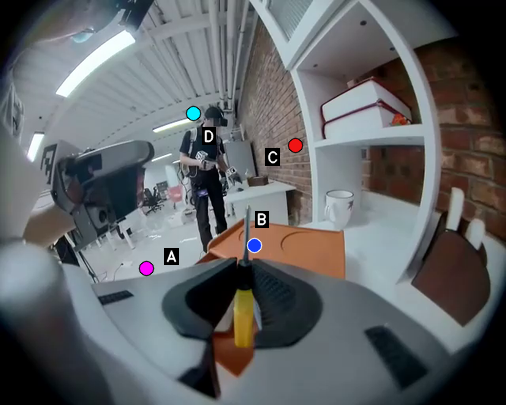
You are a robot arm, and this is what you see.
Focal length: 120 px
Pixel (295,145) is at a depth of 864 millimetres.
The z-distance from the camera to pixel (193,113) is 2683 millimetres.
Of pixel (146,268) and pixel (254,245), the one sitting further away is pixel (146,268).
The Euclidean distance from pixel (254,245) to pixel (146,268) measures 2008 millimetres.
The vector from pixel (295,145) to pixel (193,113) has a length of 3223 millimetres.
